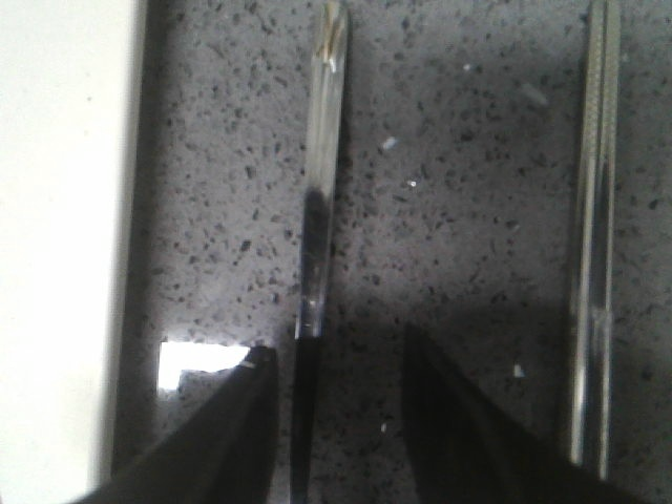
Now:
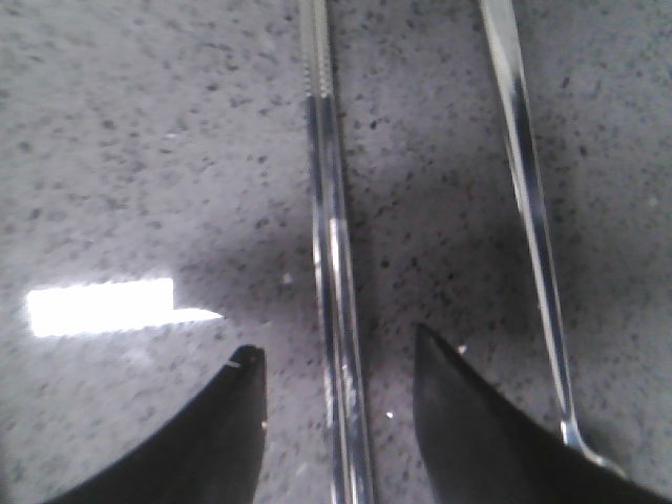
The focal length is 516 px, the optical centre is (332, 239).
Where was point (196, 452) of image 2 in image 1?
on the gripper
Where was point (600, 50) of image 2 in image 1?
out of view
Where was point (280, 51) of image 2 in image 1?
[556, 108]
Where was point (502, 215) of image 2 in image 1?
out of view
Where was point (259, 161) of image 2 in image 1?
[511, 225]
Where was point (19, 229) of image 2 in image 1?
[226, 260]
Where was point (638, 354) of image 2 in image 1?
out of view
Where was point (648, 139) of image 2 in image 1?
out of view
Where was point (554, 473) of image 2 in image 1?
on the gripper
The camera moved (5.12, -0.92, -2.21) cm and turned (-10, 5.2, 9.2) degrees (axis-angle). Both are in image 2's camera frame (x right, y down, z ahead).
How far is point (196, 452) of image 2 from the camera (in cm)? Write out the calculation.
Same point in image 1: it moves with the camera, so can't triangulate
Estimated depth ≈ 7.3 cm
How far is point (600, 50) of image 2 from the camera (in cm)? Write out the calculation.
Same point in image 1: out of view, so can't triangulate
Estimated depth ≈ 15.1 cm
